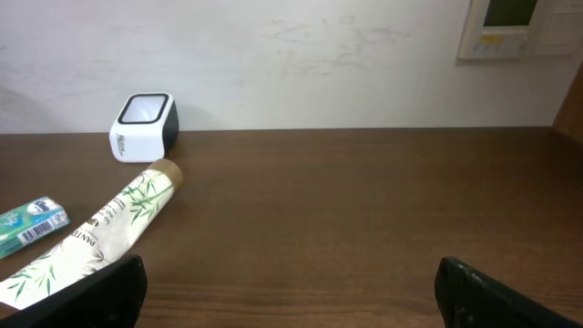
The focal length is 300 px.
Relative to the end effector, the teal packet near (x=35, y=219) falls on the left.
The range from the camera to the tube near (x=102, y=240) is 11.7 in.
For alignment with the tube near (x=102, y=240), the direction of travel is left.
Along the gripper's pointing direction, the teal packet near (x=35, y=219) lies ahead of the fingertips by 8.3 in.
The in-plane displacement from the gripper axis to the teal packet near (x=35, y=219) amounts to 11.8 in left and 5.2 in down.
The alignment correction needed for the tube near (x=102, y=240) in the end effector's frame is 7.5 in left and 4.8 in down.
